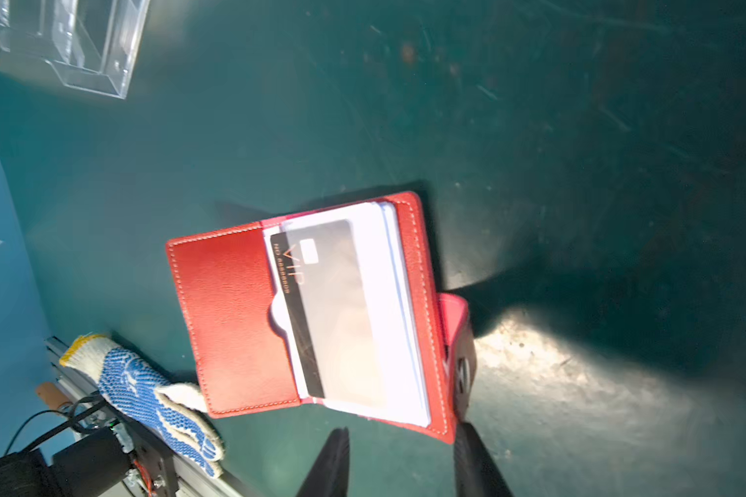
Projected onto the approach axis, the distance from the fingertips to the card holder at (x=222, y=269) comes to 9.4 centimeters.
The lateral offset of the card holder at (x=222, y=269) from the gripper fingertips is 9.3 centimeters to the left.
